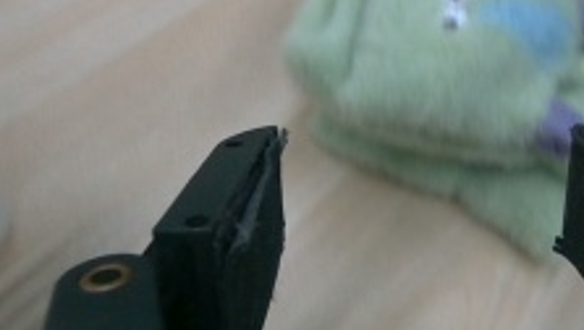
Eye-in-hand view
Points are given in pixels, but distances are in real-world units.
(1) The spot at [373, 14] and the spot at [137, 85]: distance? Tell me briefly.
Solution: Close to 0.078 metres.
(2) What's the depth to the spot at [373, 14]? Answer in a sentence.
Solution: It's roughly 0.152 metres from the lens.
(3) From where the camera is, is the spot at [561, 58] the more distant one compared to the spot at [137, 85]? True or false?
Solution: false
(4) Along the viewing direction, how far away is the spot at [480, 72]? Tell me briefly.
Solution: Depth: 0.142 metres.
